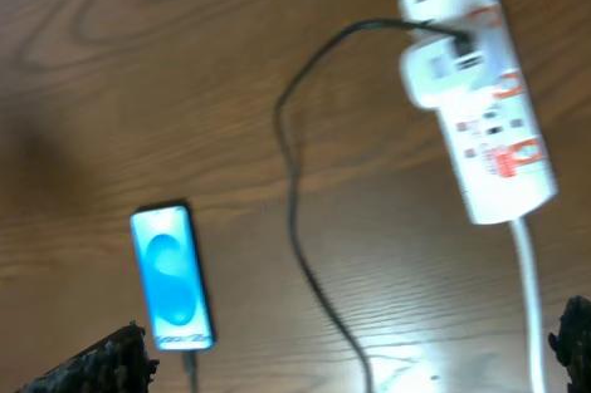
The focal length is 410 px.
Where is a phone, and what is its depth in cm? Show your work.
Position in the image: (166, 244)
Edges: (157, 205), (187, 349)
Size in pixels = sqrt((187 - 157)**2 + (349 - 205)**2) = 147 px
Real size ~ 15.9 cm
Depth = focal length * real size / size in pixels = 410 * 15.9 / 147 = 44.3 cm
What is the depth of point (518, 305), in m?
0.345
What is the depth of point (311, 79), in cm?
37.9
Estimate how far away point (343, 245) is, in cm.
38.5
